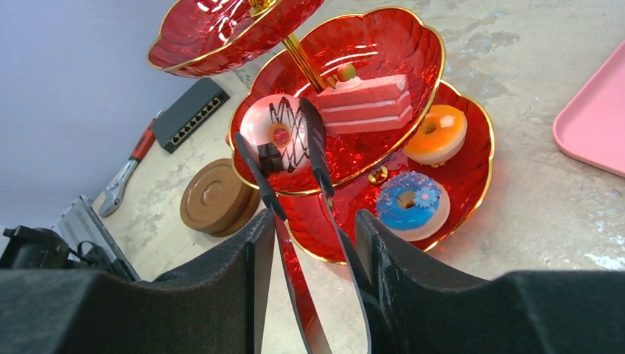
Hit the orange pastry sideways toward the nearest side edge of the frame. Which way is that, left or right?

Right

Would a gripper entering from the left border of the photo reach the pink tray at 589,125 sooner than one entering from the right border?

No

With the picture turned half a revolution, where would the orange pastry lie relative to the gripper, left or right?

Left

